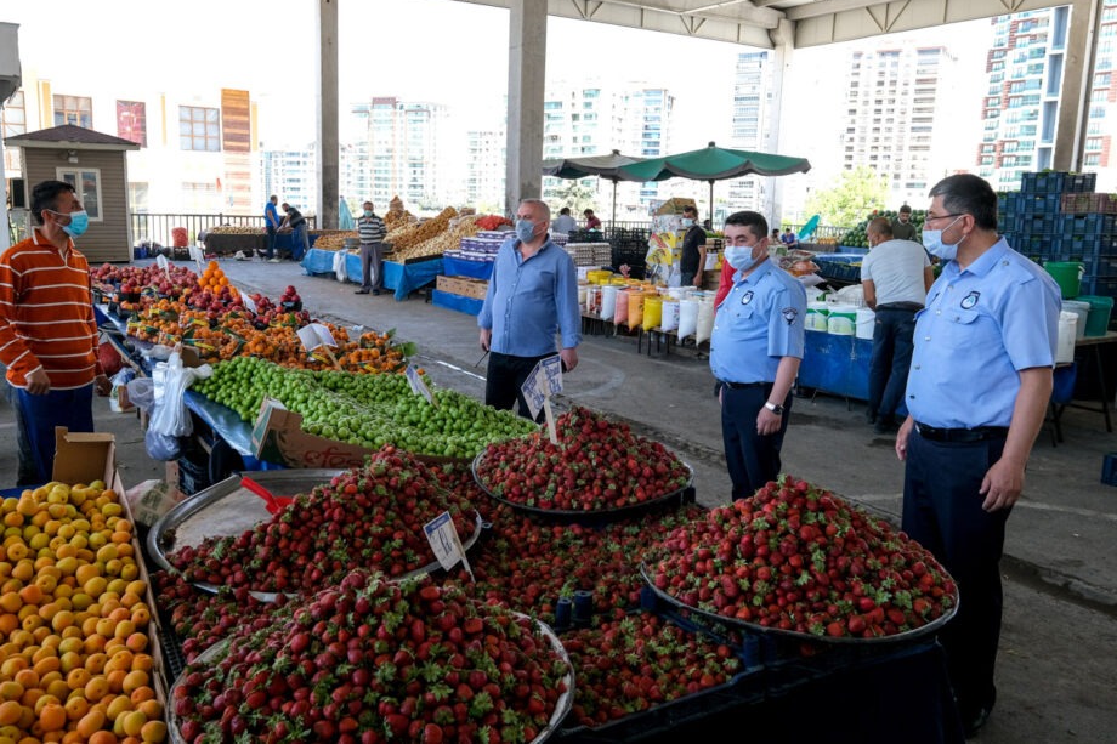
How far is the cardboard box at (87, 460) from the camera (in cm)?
328.1
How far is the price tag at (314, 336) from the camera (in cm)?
577.5
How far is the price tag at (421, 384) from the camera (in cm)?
455.9
